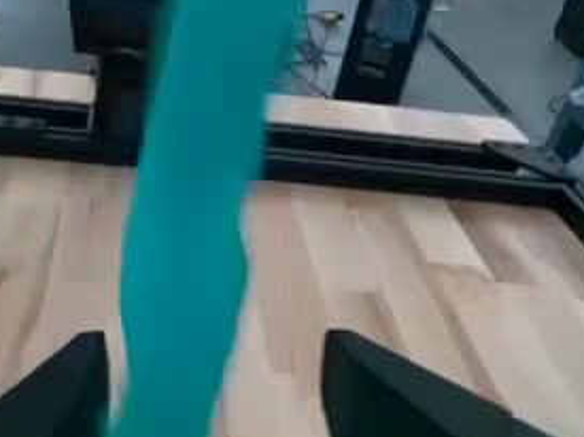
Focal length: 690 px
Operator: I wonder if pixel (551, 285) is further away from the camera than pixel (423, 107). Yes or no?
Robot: No.
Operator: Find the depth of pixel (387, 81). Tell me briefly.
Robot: Around 2.68m.
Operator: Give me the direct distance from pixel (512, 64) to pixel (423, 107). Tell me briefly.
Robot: Roughly 0.96m in a straight line.
